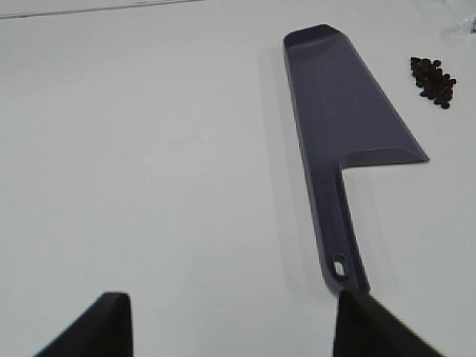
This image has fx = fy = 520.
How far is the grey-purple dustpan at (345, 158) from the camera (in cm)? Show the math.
Actual size ≈ 11.2 cm
Endpoints: (305, 166), (419, 146)
Size in pixels = √((419 - 305)² + (166 - 146)²) = 116 px
Depth = focal length · actual size / size in pixels = 520 · 11.2 / 116 = 50.2 cm
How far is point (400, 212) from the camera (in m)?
0.454
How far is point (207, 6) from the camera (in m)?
0.660
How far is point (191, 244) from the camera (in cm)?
43.7
